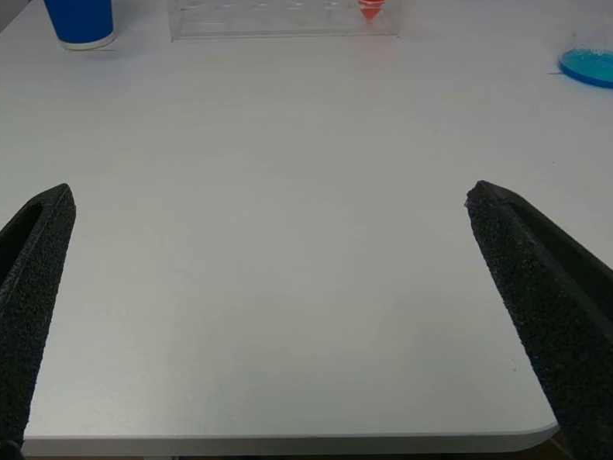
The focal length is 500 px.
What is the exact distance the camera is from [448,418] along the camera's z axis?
0.730ft

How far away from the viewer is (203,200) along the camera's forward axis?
317 millimetres

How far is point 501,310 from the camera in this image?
0.268 meters

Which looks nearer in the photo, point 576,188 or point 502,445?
point 502,445

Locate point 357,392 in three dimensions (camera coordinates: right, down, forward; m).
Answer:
(0.022, 0.071, 0.228)

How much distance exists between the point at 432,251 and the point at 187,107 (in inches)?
9.08

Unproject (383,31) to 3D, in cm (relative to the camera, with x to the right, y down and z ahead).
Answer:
(7.9, -20.8, 53.0)

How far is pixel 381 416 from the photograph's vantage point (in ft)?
0.723

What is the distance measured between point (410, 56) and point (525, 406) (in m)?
0.358

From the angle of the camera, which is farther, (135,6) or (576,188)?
(135,6)

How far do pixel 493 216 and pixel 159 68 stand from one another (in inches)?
16.14

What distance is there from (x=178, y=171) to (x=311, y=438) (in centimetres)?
20.1

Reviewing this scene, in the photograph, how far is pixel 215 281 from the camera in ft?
0.884

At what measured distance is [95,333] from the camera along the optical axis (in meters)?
0.239

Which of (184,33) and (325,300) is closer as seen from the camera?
(325,300)

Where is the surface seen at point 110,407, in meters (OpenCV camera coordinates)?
(-0.086, 0.078, 0.212)

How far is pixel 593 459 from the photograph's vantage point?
0.275 feet

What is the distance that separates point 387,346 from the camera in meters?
0.247

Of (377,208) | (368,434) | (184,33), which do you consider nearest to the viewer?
(368,434)

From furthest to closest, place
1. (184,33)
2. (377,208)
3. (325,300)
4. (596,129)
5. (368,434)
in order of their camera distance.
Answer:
(184,33) > (596,129) > (377,208) > (325,300) > (368,434)

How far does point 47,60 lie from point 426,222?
1.295 ft

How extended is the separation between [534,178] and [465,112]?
8.7 centimetres

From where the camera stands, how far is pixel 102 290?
259mm
